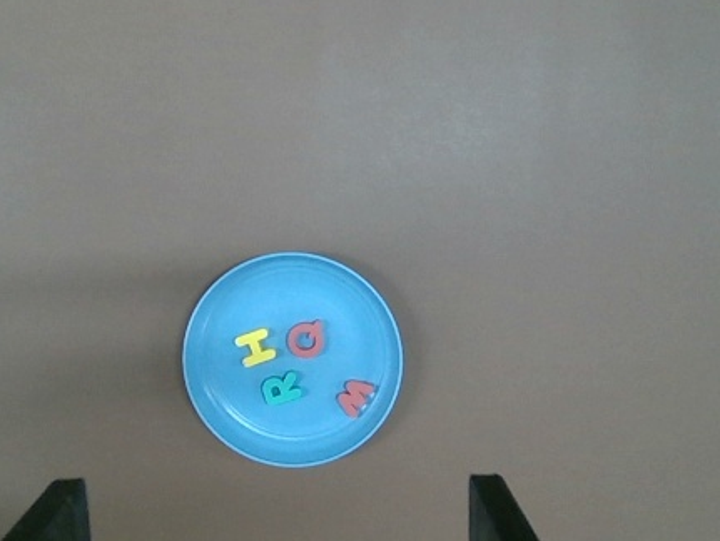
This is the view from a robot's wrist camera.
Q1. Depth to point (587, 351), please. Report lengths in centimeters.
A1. Around 61.3 cm.

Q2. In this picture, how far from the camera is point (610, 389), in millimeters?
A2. Maybe 619 mm.

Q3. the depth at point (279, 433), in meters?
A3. It's 0.606 m away.

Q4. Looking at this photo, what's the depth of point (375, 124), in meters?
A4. It's roughly 0.578 m from the lens.

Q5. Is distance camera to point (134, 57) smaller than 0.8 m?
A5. yes

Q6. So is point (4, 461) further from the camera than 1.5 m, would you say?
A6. no

